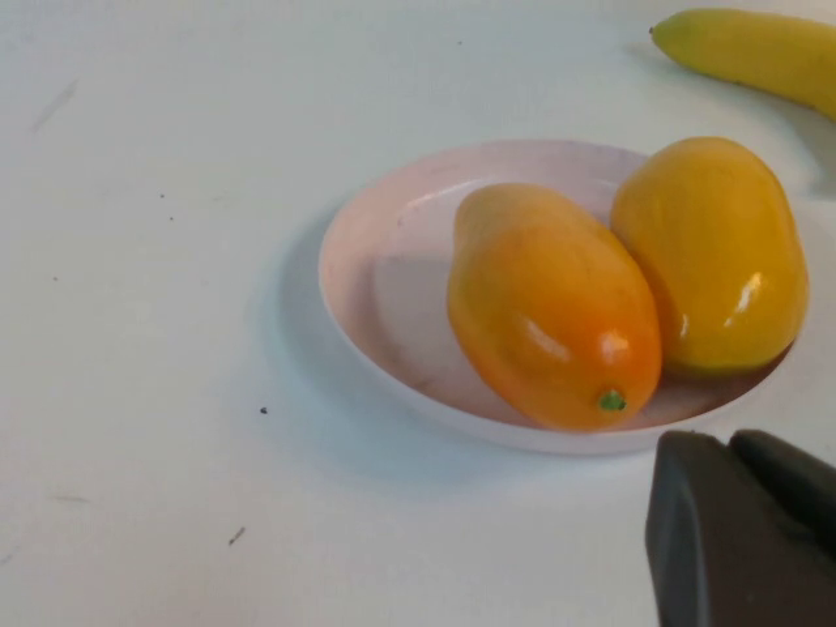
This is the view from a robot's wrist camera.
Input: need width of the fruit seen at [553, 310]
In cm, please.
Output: I'd estimate 6.4 centimetres.
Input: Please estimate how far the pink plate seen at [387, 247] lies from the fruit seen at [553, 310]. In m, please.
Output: Best guess: 0.129 metres.
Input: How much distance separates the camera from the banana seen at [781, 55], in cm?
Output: 44.2 centimetres or so.
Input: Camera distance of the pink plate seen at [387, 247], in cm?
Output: 34.5 centimetres or so.
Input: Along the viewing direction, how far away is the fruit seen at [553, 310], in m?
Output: Maybe 0.231 metres.
